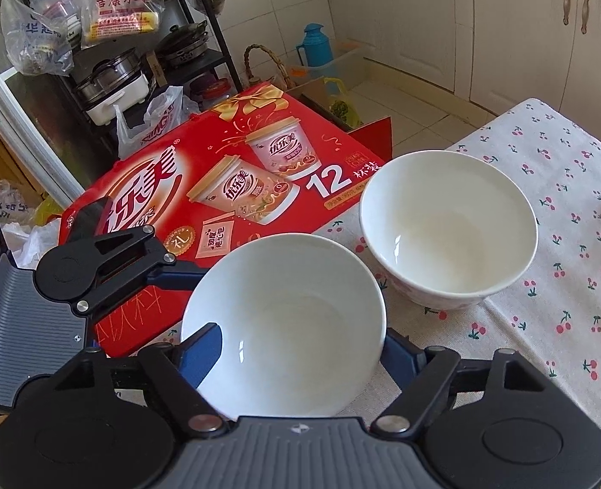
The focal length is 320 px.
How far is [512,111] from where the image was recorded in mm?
294

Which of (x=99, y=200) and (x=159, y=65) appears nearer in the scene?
(x=99, y=200)

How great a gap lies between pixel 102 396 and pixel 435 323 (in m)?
0.185

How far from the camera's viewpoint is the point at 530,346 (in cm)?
15.9

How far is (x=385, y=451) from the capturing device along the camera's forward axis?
48 mm

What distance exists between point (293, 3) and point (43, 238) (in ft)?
4.778

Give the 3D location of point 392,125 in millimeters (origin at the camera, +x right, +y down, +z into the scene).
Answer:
(378, -491, 1214)

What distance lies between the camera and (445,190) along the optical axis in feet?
0.667

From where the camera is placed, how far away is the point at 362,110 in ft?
4.316

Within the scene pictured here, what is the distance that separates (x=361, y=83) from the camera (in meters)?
1.443

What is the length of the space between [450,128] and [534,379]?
130.2 cm

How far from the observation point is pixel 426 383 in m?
0.071

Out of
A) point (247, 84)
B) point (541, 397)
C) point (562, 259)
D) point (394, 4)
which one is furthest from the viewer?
point (247, 84)

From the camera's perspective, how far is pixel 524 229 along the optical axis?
0.511ft

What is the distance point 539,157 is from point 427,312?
0.213 meters

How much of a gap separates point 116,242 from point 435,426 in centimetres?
19.5

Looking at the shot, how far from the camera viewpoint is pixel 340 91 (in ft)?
3.834

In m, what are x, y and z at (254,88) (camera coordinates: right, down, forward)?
(-0.076, -0.259, 0.481)

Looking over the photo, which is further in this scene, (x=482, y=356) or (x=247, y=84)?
(x=247, y=84)

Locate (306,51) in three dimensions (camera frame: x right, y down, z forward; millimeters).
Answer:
(29, -888, 1273)

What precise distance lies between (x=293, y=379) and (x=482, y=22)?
119.3 cm

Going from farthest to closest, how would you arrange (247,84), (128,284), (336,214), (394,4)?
1. (247,84)
2. (394,4)
3. (336,214)
4. (128,284)

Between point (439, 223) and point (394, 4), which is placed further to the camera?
point (394, 4)
